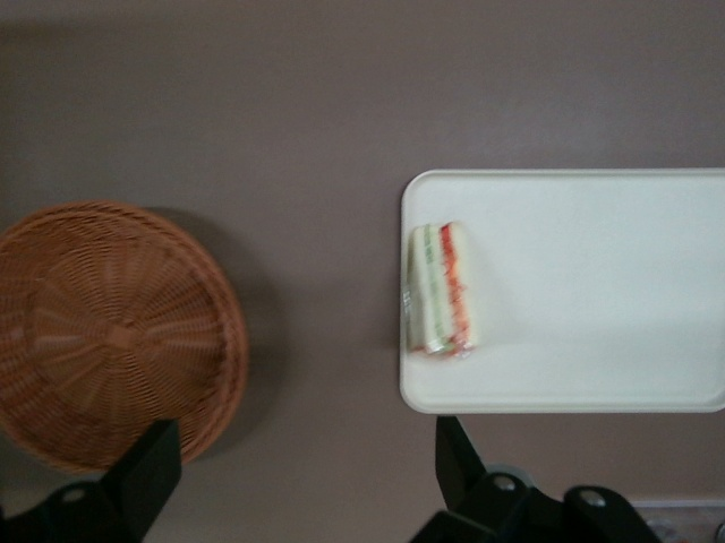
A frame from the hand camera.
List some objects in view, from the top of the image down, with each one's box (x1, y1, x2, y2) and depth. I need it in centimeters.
white tray: [400, 170, 725, 413], 48.1 cm
brown wicker basket: [0, 201, 248, 472], 47.9 cm
wrapped sandwich: [404, 223, 477, 355], 41.9 cm

